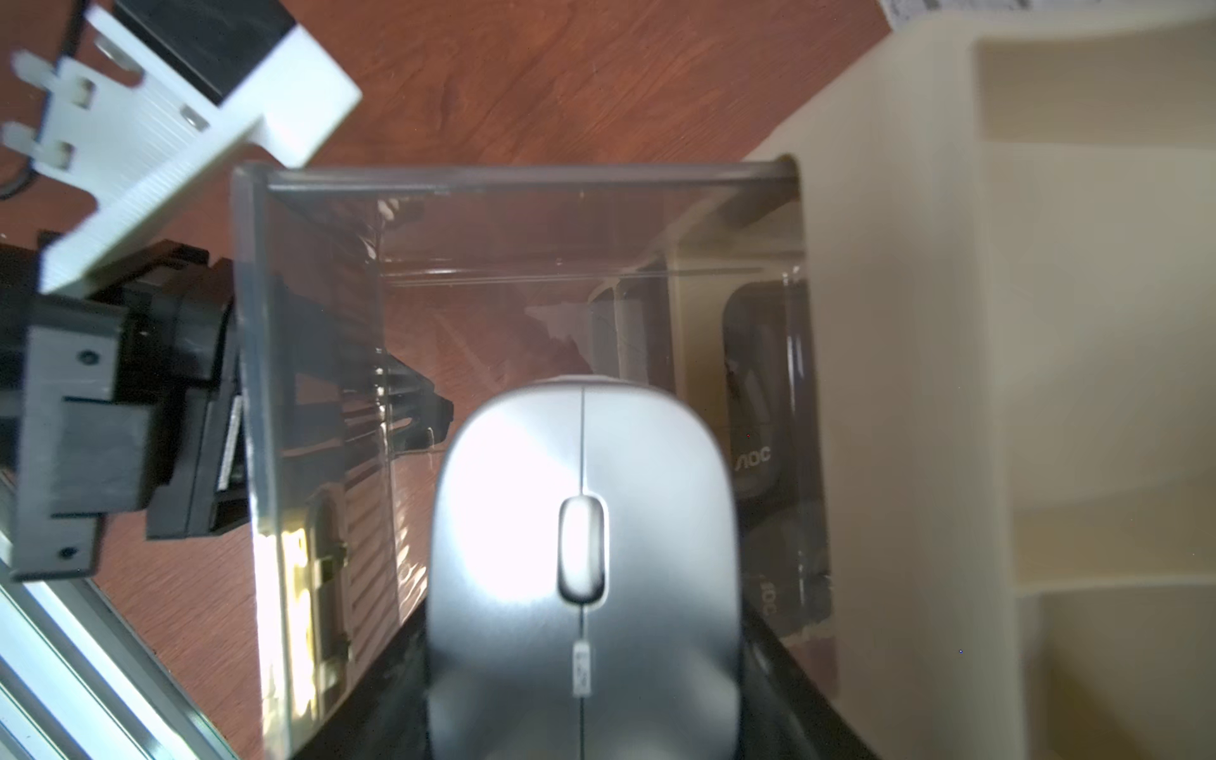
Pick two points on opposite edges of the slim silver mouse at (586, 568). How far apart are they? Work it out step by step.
Actual size: about 5.4 cm
Endpoints: (430, 568), (738, 568)
Apparent size = 738 - 430 = 308 px
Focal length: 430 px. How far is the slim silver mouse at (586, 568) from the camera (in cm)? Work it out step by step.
Distance from the camera = focal length * actual size / apparent size = 430 * 5.4 / 308 = 7.5 cm
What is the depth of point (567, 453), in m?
0.076
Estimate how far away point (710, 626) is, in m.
0.074
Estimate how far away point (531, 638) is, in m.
0.073
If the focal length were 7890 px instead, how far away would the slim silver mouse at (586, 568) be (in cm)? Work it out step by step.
Distance from the camera = focal length * actual size / apparent size = 7890 * 5.4 / 308 = 138.3 cm
